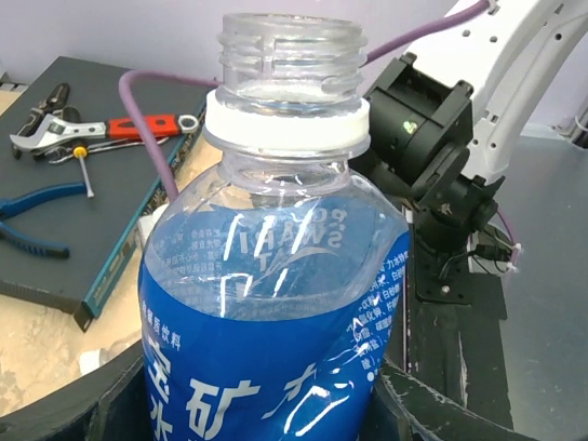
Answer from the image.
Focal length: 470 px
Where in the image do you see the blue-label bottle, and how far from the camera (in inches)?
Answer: x=275, y=324, 3.1 in
